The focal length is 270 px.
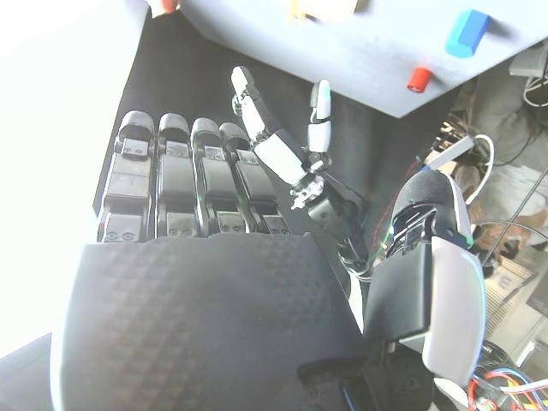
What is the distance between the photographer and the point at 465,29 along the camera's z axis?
25.9 centimetres

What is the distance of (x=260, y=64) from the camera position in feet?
2.514

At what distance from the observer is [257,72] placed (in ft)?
2.551
